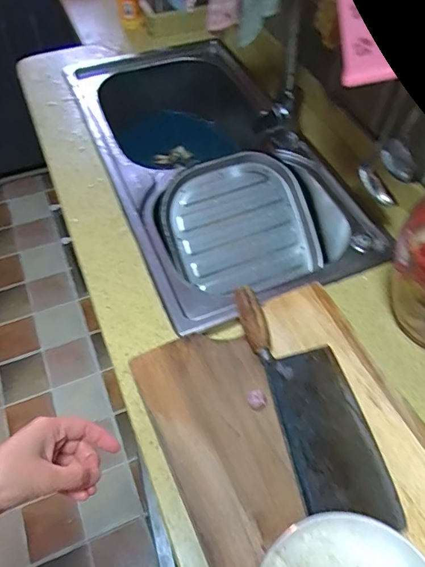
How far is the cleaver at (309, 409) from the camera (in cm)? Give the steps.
Opposite edges: (237, 290), (402, 530)
True span ≈ 35.5 cm
Apparent span = √((402 - 237)² + (530 - 290)²) = 291 px
Focal length ≈ 450 px
Distance = focal length · true span / apparent span = 450 · 35.5 / 291 = 54.9 cm
